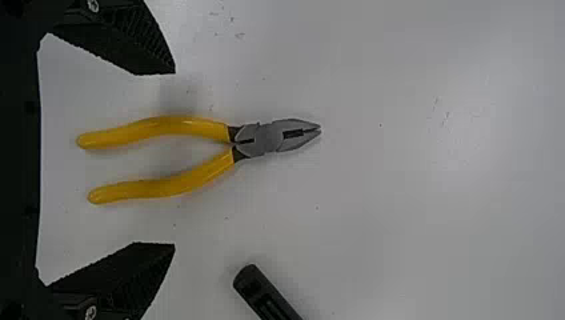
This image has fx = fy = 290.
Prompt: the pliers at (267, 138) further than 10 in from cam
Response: No

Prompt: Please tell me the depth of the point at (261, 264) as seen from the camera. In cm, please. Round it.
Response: Approximately 21 cm.

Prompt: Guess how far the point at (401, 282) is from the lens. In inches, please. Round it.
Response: Roughly 9 in from the viewpoint.

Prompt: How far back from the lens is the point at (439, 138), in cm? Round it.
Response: It's about 22 cm away.

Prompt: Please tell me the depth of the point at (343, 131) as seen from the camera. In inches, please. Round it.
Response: Looks like 8 in.

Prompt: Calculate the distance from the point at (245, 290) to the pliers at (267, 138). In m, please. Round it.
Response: Estimated: 0.10 m.

